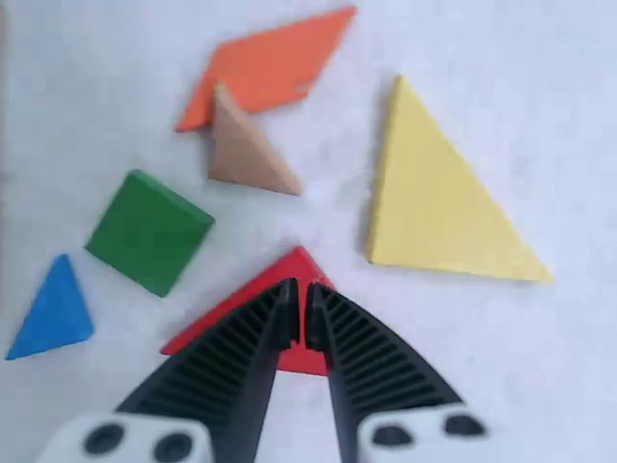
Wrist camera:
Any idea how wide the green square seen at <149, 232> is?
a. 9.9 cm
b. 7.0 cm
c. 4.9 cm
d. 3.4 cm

d

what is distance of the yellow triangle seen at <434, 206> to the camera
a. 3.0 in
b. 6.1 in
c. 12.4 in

b

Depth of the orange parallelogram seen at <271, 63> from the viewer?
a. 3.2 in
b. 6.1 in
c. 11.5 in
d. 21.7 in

b

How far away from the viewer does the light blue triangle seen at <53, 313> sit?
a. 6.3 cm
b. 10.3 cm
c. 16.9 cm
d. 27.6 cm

c

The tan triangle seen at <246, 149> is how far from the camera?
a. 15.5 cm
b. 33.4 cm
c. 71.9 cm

a

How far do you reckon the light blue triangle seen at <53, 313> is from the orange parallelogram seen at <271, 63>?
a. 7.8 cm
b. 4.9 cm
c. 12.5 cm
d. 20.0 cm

c

